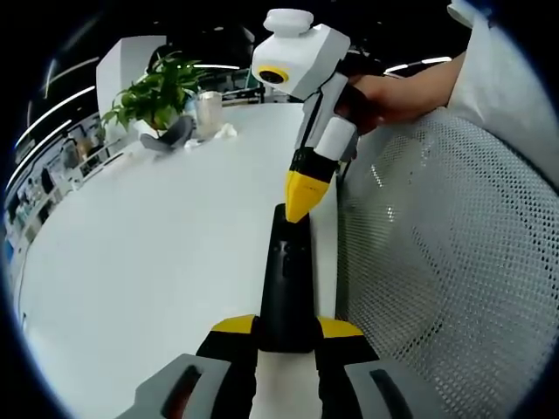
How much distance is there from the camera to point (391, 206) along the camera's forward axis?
0.16 metres

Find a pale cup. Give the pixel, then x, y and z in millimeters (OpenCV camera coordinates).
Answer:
(210,114), at (-226, -314, 422)

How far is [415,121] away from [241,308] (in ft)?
0.78

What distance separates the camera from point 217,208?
0.23m

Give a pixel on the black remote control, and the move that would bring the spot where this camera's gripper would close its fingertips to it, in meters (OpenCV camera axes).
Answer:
(286,279), offset (0.000, -0.010, 0.008)

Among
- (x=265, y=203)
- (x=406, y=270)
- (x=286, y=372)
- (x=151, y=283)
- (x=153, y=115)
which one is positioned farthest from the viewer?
(x=153, y=115)

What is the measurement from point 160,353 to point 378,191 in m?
0.26

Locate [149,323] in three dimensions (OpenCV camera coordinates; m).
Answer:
(-0.123, 0.087, 0.111)

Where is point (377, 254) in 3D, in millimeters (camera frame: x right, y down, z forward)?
(81, 27, 154)

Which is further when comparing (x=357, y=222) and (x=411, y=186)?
(x=357, y=222)

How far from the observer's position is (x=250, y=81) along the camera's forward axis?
1180mm

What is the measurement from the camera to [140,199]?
0.25 m

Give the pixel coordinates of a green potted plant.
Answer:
[153, 91]

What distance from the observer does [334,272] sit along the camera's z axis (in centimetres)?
15.5

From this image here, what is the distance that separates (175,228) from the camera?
198mm

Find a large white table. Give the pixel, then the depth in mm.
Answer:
(132, 262), 156 mm

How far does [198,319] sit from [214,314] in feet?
0.05

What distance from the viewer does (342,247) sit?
0.686ft

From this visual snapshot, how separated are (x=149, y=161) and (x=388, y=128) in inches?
22.52

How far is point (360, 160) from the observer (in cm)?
22.9

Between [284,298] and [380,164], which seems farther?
[380,164]
